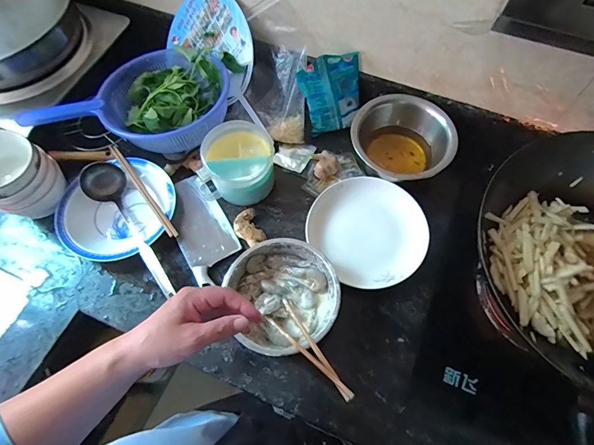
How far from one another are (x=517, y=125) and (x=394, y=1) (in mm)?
317

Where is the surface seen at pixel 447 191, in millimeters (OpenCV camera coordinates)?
(315, -64, 735)

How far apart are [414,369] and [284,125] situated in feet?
1.659

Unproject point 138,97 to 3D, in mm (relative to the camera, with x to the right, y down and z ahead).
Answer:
(-322, -256, 752)

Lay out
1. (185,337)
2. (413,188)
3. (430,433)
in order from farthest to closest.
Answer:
(413,188)
(430,433)
(185,337)

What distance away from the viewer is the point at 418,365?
1.794ft

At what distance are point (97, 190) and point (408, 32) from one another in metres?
0.612

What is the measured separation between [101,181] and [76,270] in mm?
162

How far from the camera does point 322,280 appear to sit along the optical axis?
58.1 cm

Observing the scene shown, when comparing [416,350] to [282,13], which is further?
[282,13]

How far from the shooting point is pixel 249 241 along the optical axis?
2.074ft

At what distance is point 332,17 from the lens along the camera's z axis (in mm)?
619

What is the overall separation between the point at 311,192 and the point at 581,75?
464 mm

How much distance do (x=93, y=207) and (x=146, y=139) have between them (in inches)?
6.88

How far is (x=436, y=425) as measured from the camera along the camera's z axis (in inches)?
20.43

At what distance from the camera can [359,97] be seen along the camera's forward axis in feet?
2.344

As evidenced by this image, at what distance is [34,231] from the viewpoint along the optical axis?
0.683 meters

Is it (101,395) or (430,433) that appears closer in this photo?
(101,395)

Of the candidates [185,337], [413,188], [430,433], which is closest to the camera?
[185,337]

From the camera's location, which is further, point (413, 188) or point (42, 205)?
point (413, 188)

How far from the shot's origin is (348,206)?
0.640 m

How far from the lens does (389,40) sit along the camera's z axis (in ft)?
2.032

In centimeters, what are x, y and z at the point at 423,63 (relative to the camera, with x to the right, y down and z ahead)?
(22.1, -27.7, 61.2)
